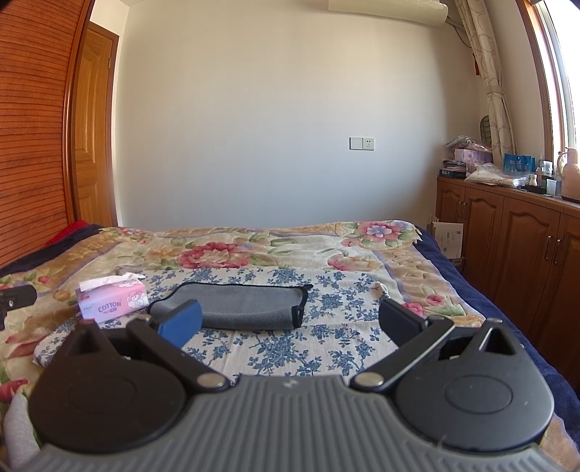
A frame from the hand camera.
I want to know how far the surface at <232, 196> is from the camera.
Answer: 178.3cm.
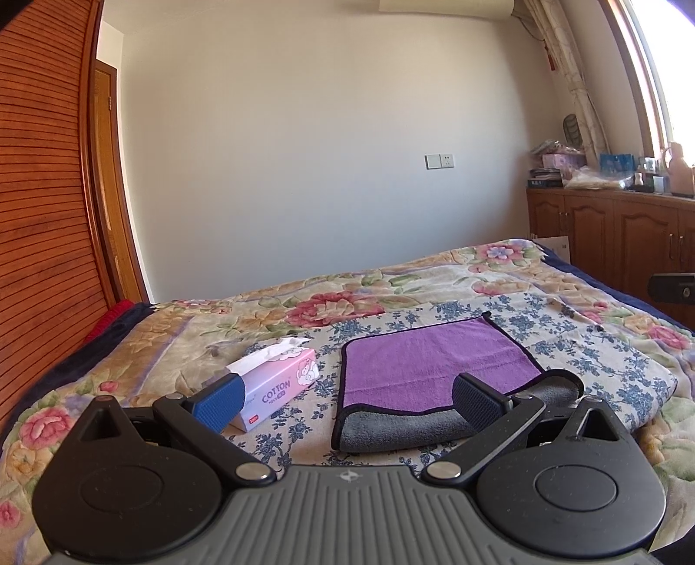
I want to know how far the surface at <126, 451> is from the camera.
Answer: 5.7cm.
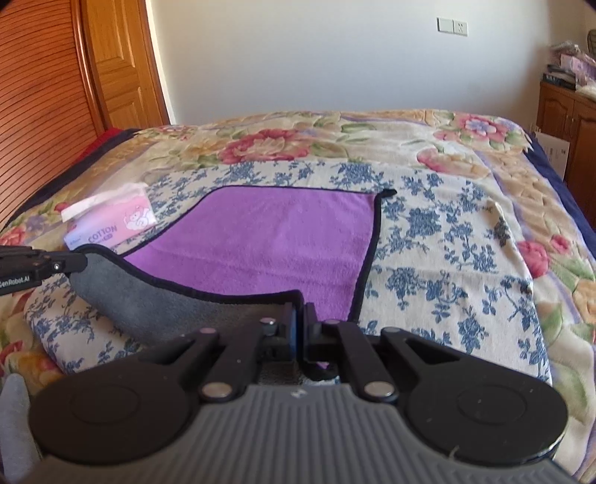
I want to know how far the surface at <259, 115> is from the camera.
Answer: 86.5cm.
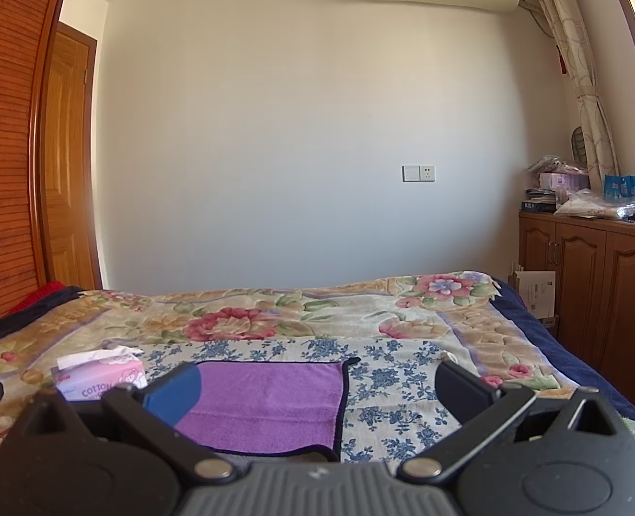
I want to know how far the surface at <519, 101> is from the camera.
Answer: 158.1cm.
